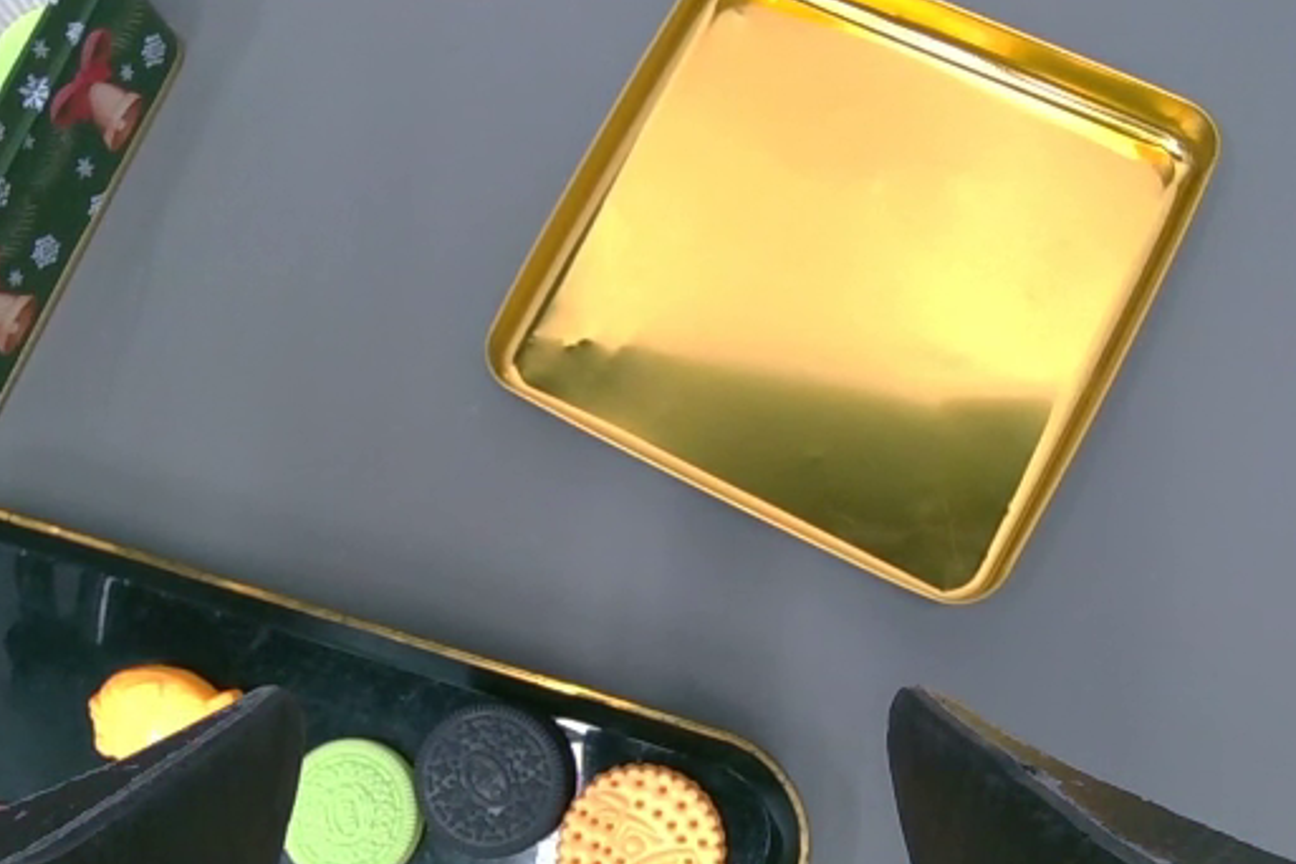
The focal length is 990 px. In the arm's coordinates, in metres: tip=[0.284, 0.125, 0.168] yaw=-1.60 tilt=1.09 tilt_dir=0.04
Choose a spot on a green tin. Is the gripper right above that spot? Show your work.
Green tin: at (36, 178)
Where the gripper would land: (665, 752)
Error right in the picture ~ -0.202 m
Error up in the picture ~ 0.184 m
Picture right, in the arm's axes = (cos(yaw), sin(yaw)) = (cos(-1.60), sin(-1.60)) = (-0.029, -1.000)
Picture up, in the arm's axes = (-sin(yaw), cos(yaw)) = (1.000, -0.029)
Move = error right * picture right + error up * picture up = -0.202 * (-0.029, -1.000) + 0.184 * (1.000, -0.029) = (0.190, 0.197) m
Goal = tip + move = (0.284, 0.125) + (0.190, 0.197) = (0.474, 0.322) m
Length of the move = sqrt(0.190**2 + 0.197**2) = 0.274 m
Lined up (within 0.02 m)? 0.274 >= 0.02, so no
